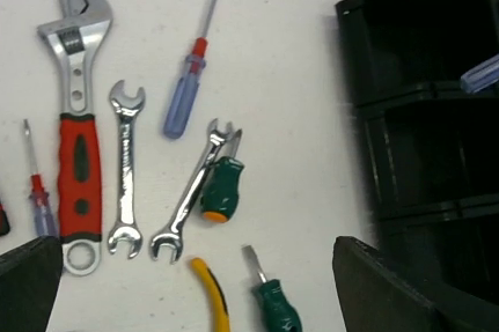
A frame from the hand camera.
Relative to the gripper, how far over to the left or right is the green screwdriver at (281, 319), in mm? 66 mm to the right
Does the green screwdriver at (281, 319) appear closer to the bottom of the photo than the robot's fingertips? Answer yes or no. yes
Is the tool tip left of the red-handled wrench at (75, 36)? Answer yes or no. no
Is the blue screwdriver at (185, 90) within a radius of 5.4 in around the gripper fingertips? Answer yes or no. no
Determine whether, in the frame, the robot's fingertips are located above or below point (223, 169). below
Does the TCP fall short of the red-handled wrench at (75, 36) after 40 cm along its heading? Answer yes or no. no
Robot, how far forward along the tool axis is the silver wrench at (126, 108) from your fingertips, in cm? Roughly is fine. 23 cm
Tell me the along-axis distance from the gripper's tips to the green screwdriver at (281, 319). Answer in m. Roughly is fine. 0.09 m
